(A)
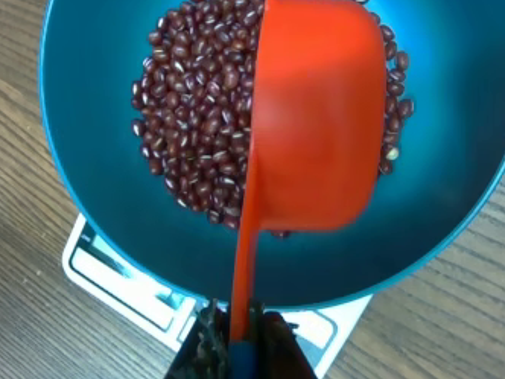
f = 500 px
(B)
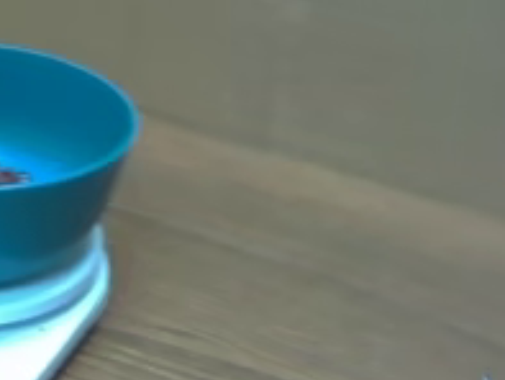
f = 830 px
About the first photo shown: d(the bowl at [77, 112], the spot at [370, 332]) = 18 cm
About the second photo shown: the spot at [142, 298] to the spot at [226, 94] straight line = 25 cm
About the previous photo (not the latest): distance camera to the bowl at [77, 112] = 19 cm
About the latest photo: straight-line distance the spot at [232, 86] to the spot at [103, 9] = 12 cm
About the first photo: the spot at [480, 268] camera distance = 25 cm
